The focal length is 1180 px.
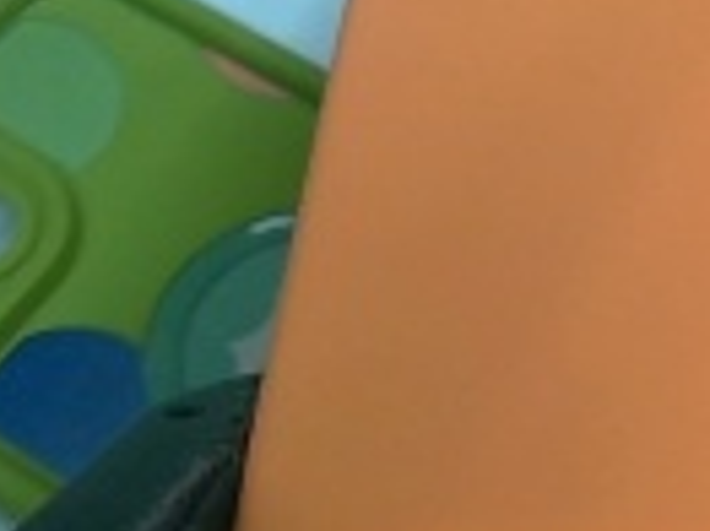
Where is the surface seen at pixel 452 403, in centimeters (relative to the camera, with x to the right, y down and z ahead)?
(0.6, 0.9, 7.5)

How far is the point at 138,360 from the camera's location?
16.7 centimetres

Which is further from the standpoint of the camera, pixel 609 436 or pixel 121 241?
pixel 121 241

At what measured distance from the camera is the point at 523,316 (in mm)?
78

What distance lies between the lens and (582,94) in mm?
86

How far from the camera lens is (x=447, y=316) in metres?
0.079

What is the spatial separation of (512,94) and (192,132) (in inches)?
4.01

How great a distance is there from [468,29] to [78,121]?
107mm

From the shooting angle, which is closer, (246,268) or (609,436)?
(609,436)

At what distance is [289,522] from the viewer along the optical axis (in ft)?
0.242

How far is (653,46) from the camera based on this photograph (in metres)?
0.087

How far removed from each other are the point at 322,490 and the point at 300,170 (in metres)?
0.107

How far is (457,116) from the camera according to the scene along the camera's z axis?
0.287ft

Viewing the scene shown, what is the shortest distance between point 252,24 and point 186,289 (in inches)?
2.17

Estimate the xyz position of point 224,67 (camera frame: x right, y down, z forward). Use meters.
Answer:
(-0.018, -0.029, 0.188)

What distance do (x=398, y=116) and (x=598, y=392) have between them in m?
0.027

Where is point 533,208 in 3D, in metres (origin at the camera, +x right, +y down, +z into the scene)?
(0.012, -0.004, 0.082)

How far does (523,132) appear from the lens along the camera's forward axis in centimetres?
8.6

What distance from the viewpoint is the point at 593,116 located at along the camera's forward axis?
3.35 inches
